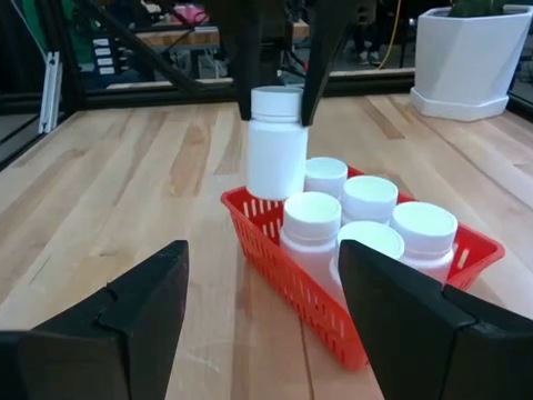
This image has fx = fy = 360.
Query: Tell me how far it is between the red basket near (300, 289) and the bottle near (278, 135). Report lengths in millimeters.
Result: Roughly 96 millimeters
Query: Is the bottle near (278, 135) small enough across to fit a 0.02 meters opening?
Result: Nope
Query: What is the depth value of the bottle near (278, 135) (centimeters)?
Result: Roughly 22.6 centimeters
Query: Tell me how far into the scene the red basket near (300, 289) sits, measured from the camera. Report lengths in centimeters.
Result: Roughly 21.9 centimeters
